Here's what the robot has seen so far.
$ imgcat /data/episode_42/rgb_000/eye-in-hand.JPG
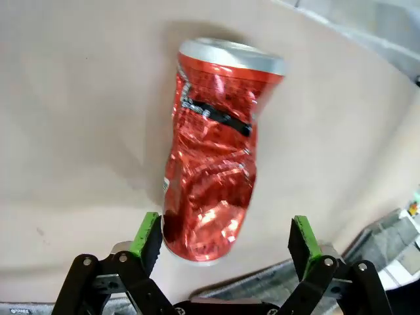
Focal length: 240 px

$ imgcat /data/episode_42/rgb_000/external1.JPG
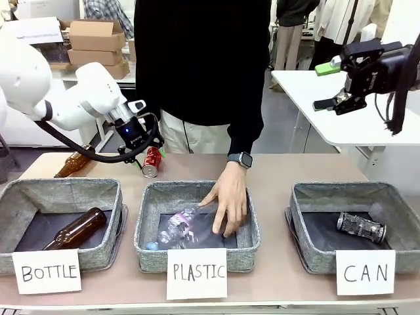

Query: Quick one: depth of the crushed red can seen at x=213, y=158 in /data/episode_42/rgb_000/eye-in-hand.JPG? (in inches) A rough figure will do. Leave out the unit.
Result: 4
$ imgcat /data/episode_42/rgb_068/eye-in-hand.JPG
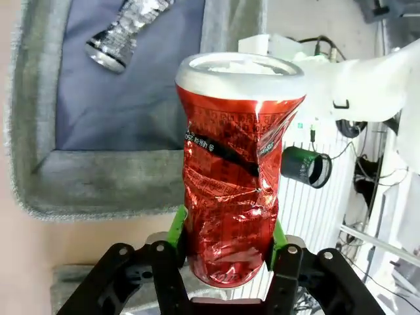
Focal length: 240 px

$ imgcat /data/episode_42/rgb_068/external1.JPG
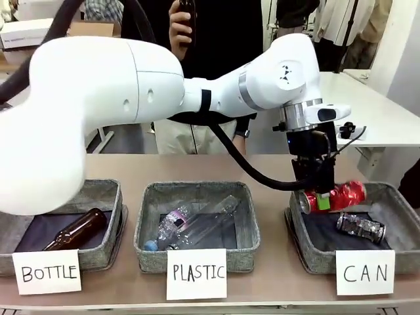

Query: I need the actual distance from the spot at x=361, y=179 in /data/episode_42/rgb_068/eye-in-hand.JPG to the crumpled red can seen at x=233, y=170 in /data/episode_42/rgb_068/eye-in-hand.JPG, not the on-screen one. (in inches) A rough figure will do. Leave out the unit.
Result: 60
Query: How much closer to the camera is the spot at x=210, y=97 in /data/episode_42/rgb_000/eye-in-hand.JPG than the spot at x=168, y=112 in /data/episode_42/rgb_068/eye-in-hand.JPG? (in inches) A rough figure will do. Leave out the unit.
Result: 7
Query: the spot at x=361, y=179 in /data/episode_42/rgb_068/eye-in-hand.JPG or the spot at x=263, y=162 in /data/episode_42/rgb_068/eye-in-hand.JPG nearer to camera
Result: spot at x=263, y=162 in /data/episode_42/rgb_068/eye-in-hand.JPG
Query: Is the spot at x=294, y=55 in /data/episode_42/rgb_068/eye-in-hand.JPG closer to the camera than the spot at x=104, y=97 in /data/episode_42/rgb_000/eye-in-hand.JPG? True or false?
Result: False
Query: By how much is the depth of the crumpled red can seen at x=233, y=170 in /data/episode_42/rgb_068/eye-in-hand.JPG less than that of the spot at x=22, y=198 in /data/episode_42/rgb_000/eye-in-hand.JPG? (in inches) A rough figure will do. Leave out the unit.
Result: 1
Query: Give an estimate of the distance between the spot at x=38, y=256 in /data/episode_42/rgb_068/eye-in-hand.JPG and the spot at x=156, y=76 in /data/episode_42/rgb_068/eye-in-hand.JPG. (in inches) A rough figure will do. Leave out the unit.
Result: 11
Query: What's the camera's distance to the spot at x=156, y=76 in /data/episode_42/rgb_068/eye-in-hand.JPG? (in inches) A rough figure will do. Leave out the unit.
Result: 10
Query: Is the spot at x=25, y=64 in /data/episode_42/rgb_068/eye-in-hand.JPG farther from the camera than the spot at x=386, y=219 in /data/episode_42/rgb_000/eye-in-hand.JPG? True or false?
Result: False
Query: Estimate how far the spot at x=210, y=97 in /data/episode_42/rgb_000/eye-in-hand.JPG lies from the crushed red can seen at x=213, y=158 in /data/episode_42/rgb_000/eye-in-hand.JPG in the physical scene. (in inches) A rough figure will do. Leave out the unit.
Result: 1
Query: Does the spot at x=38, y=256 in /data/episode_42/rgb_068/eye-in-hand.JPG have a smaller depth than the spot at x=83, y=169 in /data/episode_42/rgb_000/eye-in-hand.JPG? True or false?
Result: False
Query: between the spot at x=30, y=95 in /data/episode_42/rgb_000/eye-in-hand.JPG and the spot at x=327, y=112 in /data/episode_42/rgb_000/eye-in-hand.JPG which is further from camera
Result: spot at x=327, y=112 in /data/episode_42/rgb_000/eye-in-hand.JPG
